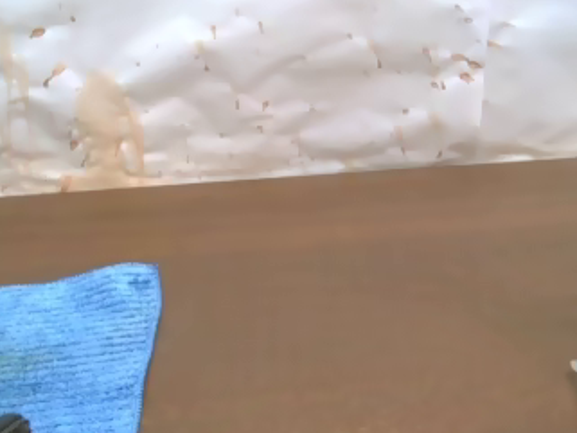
**Question:** Which has the lower depth value, the spot at (301,193) or the spot at (435,327)?
**Answer:** spot at (435,327)

**Question:** Can you measure the spot at (331,47) to the spot at (123,124)? Report lengths in cm. Leave out the unit.
**Answer:** 22.1

**Question:** Tell me how far into the scene the spot at (331,47) sits, measured from the camera. Report lengths in cm. Leave out the unit.
**Answer:** 57.8

**Question:** Range to the spot at (511,414)? Report lengths in cm. Leave out the unit.
**Answer:** 31.9

**Question:** how far is the spot at (410,265) from the spot at (511,414) in real life
Report lengths in cm. Leave out the unit.
**Answer:** 16.2

**Question:** Please report the distance between the lens and the spot at (123,124). Report lengths in cm. Leave out the unit.
**Answer:** 59.3

**Question:** quick check: the spot at (403,358) or the spot at (410,265) closer to cam?
**Answer:** spot at (403,358)

